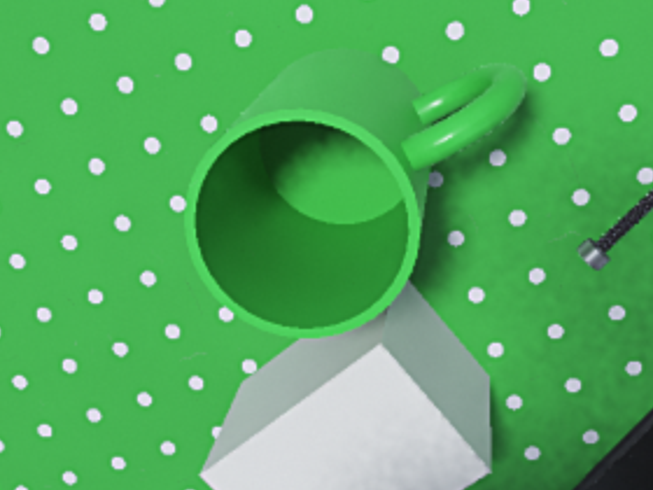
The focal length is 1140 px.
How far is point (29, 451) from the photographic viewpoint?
476 mm

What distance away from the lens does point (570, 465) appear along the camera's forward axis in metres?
0.448

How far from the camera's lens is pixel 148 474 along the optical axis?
473 mm

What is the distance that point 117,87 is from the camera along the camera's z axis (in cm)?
42.4

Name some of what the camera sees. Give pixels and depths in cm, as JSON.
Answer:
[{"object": "mug", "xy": [325, 192], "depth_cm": 42.2}, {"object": "box", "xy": [353, 437], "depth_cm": 36.9}, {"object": "bolt", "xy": [619, 229], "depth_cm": 40.9}]

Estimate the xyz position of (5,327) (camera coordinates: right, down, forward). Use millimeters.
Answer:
(-130, 34, 459)

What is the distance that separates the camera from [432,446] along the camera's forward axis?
1.203 ft

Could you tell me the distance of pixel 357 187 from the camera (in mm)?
420

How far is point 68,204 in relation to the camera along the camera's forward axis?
0.440 meters

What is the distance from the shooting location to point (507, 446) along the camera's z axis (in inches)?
17.67
